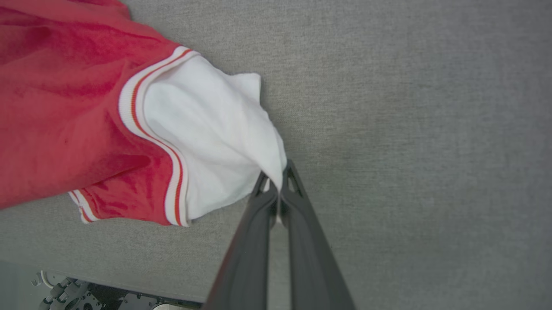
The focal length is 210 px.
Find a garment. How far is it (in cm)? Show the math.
Position in the image: (85, 59)
Endpoints: (142, 25), (142, 219)
Span in pixels = 219 - 25 = 194 px
Real span: about 15.3 cm
Distance from the camera = focal length * real span / span in pixels = 210 * 15.3 / 194 = 16.6 cm
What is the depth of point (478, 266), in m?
0.131
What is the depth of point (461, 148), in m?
0.133
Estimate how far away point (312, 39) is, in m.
0.149
